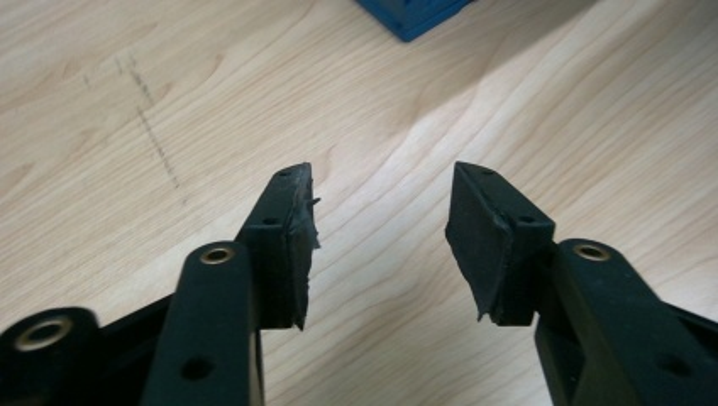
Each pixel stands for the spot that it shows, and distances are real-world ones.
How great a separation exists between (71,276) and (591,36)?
0.286m

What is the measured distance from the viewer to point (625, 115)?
171 millimetres

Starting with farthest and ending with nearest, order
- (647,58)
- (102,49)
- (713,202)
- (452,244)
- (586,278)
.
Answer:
(102,49)
(647,58)
(713,202)
(452,244)
(586,278)

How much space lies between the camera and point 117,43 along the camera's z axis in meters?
0.240

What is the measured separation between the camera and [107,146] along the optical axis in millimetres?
203

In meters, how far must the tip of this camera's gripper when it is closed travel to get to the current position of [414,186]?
0.066

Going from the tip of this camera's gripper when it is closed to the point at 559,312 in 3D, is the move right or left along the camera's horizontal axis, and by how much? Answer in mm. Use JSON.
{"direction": "right", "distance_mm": 35}

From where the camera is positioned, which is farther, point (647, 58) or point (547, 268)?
point (647, 58)

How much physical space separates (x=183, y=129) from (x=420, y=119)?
129 mm

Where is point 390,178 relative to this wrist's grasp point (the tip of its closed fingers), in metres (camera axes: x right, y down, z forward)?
(0.010, -0.007, 0.067)

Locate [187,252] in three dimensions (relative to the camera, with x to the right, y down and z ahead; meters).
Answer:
(-0.080, 0.023, 0.171)

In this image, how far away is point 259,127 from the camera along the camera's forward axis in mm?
197

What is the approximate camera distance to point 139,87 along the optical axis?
220 mm

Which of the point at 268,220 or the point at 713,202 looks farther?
the point at 713,202

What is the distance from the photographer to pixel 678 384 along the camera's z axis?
4.6cm

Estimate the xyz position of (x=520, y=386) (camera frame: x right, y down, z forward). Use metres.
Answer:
(0.057, 0.065, 0.129)

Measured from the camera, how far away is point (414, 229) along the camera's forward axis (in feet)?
0.531

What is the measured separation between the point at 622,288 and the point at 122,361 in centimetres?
8.6

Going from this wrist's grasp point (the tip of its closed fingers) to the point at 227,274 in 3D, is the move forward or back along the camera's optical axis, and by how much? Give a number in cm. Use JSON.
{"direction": "back", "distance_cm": 4.1}

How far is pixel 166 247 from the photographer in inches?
6.81

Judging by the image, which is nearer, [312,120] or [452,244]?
[452,244]

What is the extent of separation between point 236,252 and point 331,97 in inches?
5.67

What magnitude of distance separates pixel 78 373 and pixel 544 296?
0.084 metres

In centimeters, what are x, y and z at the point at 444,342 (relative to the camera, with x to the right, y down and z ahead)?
(3.3, 5.3, 14.1)

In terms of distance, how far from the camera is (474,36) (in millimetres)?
203

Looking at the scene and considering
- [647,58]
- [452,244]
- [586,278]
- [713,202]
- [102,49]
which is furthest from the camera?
[102,49]

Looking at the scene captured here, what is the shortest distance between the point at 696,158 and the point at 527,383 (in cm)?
12.2
